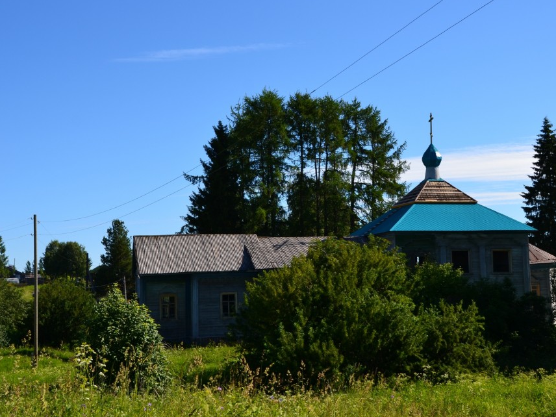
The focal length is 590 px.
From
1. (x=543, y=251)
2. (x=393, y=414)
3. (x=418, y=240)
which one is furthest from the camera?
(x=543, y=251)

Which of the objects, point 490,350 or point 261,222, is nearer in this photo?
point 490,350

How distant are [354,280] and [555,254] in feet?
78.7

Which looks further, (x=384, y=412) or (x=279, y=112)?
(x=279, y=112)

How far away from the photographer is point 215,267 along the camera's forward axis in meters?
26.3

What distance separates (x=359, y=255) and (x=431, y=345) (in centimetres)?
323

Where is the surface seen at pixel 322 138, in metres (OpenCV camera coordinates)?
(3.19, -5.04, 42.12)

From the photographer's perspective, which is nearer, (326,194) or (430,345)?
(430,345)

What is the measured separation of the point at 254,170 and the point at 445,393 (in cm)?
3043

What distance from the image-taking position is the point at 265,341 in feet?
47.0

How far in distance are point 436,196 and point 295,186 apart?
15.2m

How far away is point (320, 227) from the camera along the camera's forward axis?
41367mm

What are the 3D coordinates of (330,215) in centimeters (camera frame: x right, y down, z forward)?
(373, 49, 4190)

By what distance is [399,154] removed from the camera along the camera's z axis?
44103 mm

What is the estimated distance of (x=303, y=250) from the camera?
28.2 metres

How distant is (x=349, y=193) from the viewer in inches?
1671

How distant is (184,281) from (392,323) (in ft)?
46.1

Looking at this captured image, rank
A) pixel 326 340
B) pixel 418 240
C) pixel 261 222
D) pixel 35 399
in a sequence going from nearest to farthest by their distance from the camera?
pixel 35 399
pixel 326 340
pixel 418 240
pixel 261 222

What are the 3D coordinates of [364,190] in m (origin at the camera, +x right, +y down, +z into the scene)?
(6.32, -1.30, 42.71)

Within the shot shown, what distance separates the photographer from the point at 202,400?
6.25m

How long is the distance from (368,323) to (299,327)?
1743 mm

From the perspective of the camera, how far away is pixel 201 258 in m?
26.9

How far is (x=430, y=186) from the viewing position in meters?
28.3
